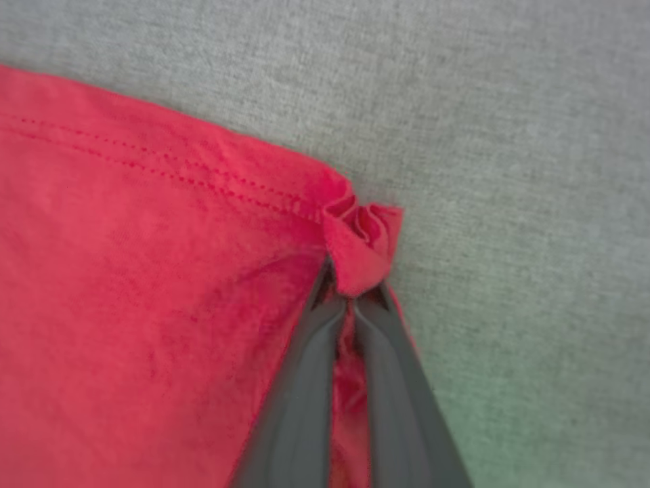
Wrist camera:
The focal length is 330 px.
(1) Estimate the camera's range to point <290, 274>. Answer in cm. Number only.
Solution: 9.7
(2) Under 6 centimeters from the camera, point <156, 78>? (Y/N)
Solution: N
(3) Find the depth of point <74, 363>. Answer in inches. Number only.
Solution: 3.8
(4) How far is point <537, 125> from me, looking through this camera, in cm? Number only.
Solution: 9.2
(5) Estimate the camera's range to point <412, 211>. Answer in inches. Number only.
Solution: 3.6
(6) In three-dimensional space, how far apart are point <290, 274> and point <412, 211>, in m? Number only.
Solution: 0.039
